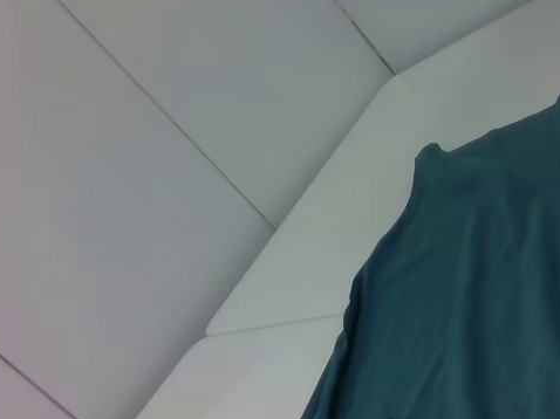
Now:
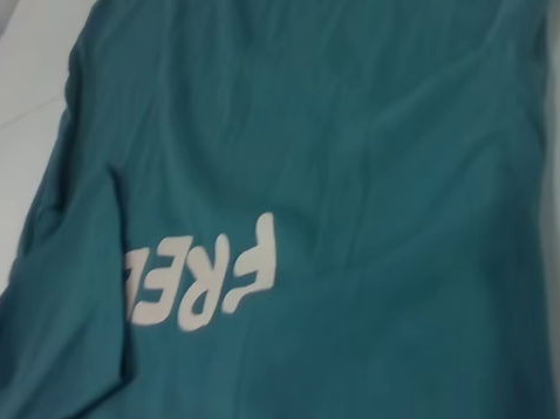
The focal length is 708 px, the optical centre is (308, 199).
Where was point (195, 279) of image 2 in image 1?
out of view
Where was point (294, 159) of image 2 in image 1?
out of view
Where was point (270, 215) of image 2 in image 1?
out of view
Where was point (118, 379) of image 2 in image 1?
out of view
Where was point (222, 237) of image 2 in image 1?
out of view
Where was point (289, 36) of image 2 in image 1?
out of view
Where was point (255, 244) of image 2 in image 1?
out of view
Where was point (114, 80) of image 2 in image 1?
[396, 321]
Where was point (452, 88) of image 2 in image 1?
out of view
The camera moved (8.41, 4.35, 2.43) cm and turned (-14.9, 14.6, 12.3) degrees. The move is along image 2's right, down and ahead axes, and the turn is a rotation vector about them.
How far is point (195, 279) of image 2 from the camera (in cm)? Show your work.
In image 1: out of view, so can't triangulate
Estimated depth ≈ 37.9 cm
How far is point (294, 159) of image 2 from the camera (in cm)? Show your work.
In image 1: out of view, so can't triangulate
Estimated depth ≈ 36.8 cm
